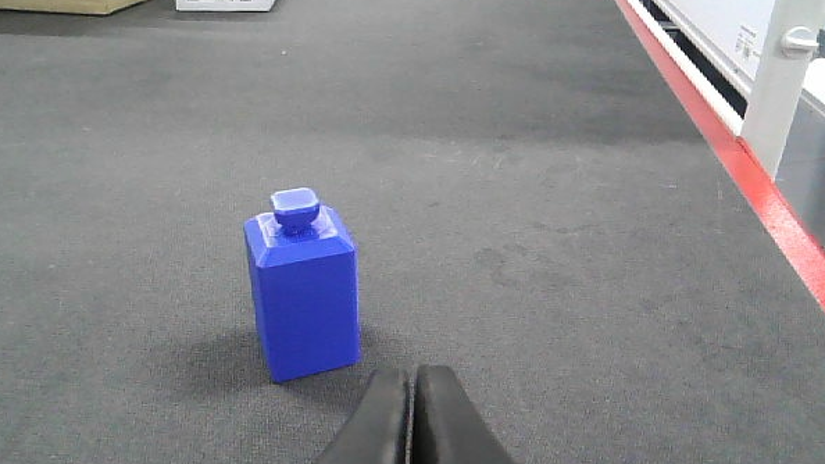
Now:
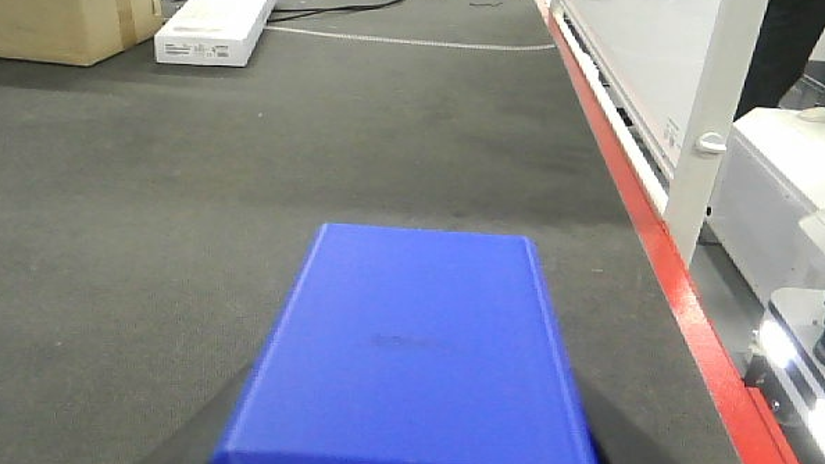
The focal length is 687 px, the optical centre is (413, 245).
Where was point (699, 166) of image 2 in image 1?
[784, 68]
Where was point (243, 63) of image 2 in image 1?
[267, 7]
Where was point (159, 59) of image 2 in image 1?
[179, 6]
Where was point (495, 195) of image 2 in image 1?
[544, 117]
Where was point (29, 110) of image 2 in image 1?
[41, 54]
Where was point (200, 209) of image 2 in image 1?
[217, 137]
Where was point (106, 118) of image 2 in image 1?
[120, 59]
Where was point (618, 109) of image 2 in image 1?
[676, 35]
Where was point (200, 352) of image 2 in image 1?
[211, 272]
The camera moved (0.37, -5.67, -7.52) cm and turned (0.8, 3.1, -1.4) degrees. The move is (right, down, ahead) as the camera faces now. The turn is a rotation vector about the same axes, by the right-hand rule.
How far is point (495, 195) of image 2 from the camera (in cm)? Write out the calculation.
Match in image 1: (544, 117)
Lens distortion: small
With the camera's turn undone = (544, 117) rotated by (-0.8, -3.1, 1.4) degrees = (508, 131)
Disparity in y = 131 - 195 = -64 px
Pixels from centre = 131 - 245 = -114 px
Depth = (focal length · move down - pixels from centre · move ahead) / disparity = (687 · (-5.67) - (-114) · (-7.52)) / (-64) = (-3895.29 - 857.28) / (-64) = -4752.57 / (-64) = 74.3 cm
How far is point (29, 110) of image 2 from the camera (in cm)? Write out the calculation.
Match in image 1: (41, 54)
Lens distortion: small
With the camera's turn undone = (41, 54) rotated by (-0.8, -3.1, 1.4) degrees = (-2, 49)
Disparity in y = 49 - 110 = -61 px
Pixels from centre = 49 - 245 = -196 px
Depth = (focal length · move down - pixels from centre · move ahead) / disparity = (687 · (-5.67) - (-196) · (-7.52)) / (-61) = (-3895.29 - 1473.92) / (-61) = -5369.21 / (-61) = 88.0 cm
